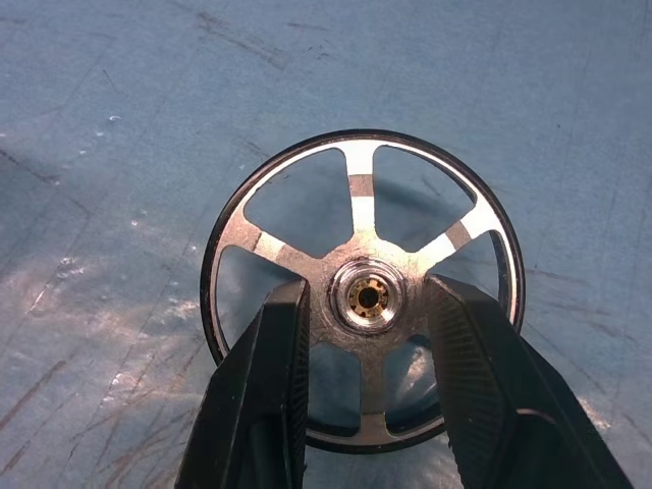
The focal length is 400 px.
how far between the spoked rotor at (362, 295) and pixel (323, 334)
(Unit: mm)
13

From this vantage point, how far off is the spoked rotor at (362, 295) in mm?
100

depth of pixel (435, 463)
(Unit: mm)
112

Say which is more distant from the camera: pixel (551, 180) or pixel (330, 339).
pixel (551, 180)

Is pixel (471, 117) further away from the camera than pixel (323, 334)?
yes

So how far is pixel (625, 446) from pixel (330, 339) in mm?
97

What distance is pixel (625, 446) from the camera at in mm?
119

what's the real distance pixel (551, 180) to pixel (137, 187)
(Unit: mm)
151

